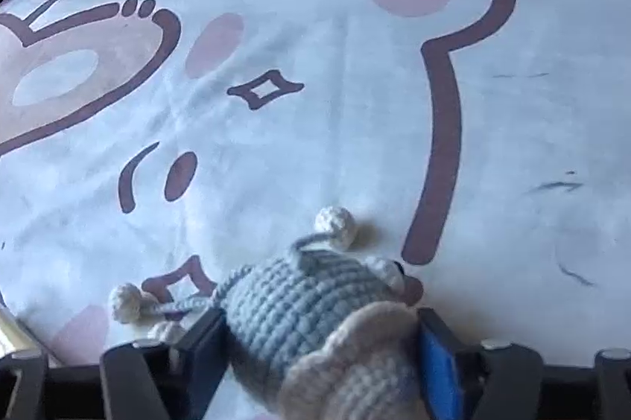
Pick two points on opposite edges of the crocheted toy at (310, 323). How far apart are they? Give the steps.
True span ~ 4.1 cm
Edges: (262, 403), (352, 257)
Span in pixels = sqrt((352 - 262)**2 + (403 - 257)**2) = 172 px
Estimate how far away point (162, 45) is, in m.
0.29
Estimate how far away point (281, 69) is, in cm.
26.0
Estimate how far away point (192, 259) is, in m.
0.21
